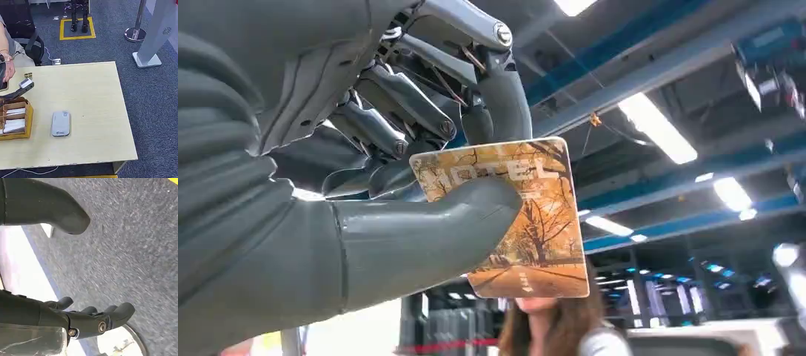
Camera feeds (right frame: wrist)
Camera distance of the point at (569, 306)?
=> Approx. 683 millimetres.
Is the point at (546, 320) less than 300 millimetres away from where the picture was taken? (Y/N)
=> N.
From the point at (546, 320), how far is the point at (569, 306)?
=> Approx. 59 millimetres.
